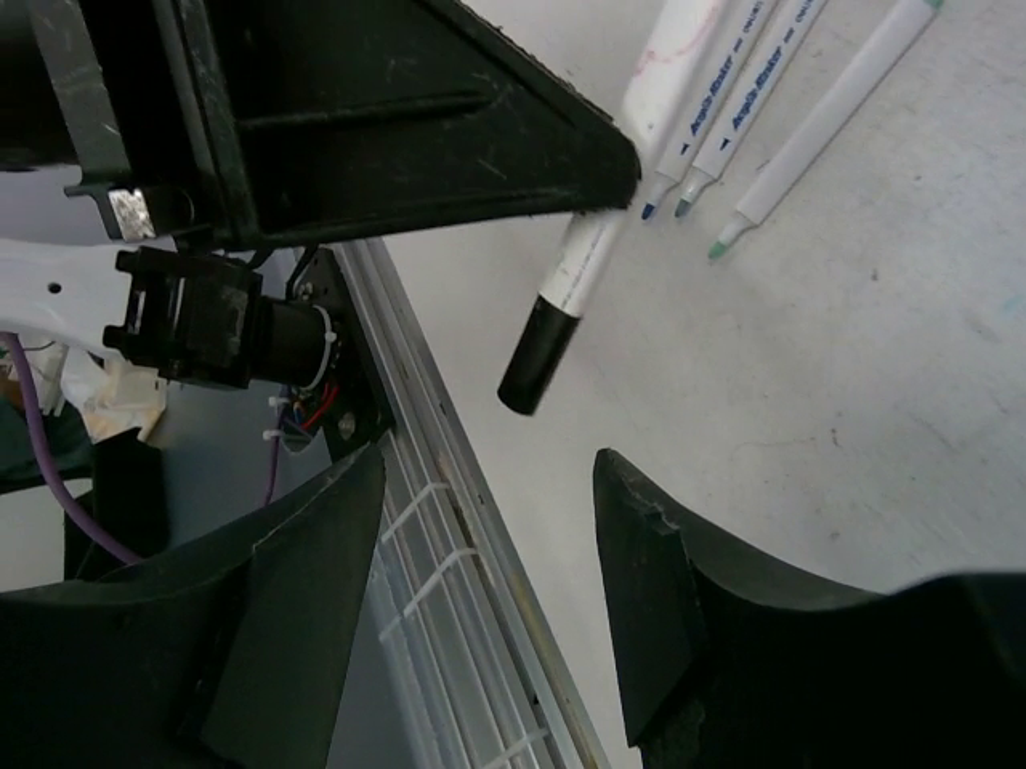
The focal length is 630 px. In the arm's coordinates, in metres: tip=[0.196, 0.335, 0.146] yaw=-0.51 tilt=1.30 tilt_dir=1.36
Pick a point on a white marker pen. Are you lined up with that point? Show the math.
White marker pen: pixel (746, 23)
Going straight down, the gripper lands at: (746, 506)
Gap right in the picture: about 0.028 m
Gap up in the picture: about 0.193 m
Picture right, in the arm's axes = (cos(yaw), sin(yaw)) = (cos(-0.51), sin(-0.51)) = (0.873, -0.488)
Picture up, in the arm's axes = (-sin(yaw), cos(yaw)) = (0.488, 0.873)
Move = gap right * picture right + gap up * picture up = 0.028 * (0.873, -0.488) + 0.193 * (0.488, 0.873) = (0.119, 0.155) m
Goal = tip + move = (0.196, 0.335) + (0.119, 0.155) = (0.315, 0.490) m
Length of the move = sqrt(0.119^2 + 0.155^2) = 0.195 m
Lined up (within 0.02 m)? 0.195 >= 0.02, so no
